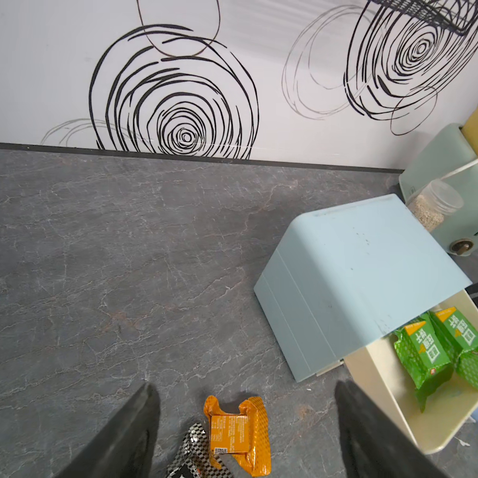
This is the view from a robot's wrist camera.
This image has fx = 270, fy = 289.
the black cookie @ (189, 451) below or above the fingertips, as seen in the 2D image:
below
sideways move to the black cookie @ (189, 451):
left 6 cm
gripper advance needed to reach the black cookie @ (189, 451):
9 cm
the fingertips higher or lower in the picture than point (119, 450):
higher
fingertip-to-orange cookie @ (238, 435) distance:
24 cm
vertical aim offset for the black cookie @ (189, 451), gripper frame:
down 21 cm
